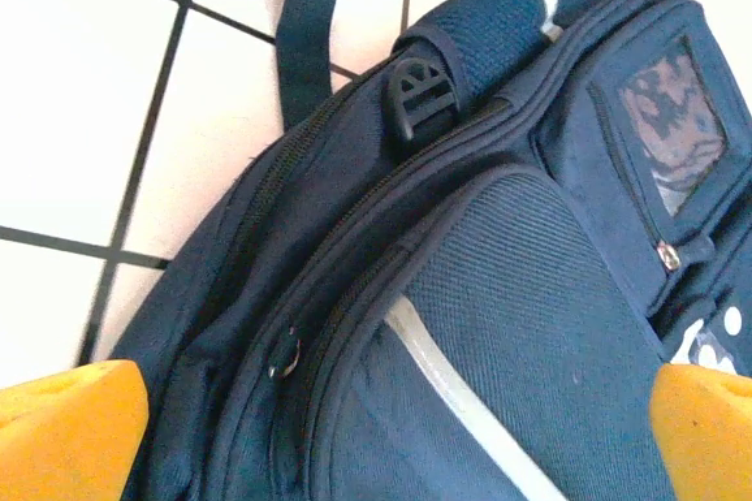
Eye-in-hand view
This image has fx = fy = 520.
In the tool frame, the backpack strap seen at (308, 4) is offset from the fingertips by 38mm left, 50mm up and 168mm forward.
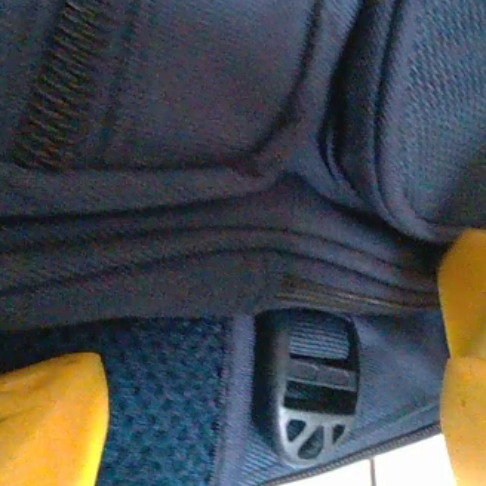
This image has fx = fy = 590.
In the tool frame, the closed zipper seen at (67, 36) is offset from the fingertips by 25mm left, 56mm up and 0mm back.
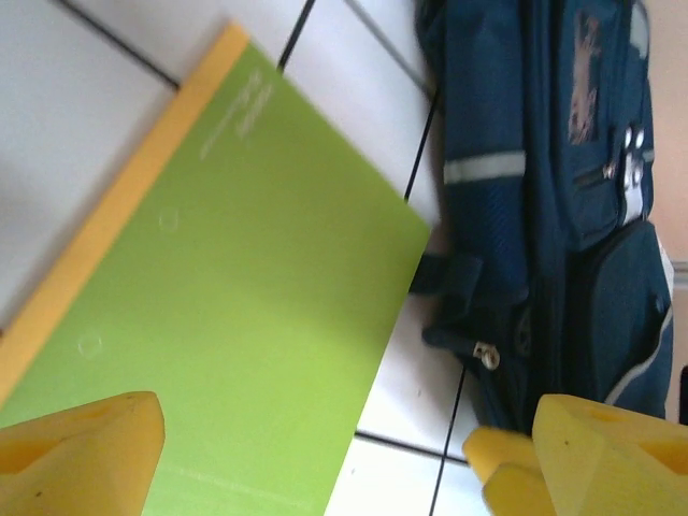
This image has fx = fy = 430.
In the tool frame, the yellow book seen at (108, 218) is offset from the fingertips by 78mm left, 23mm up and 61mm forward.
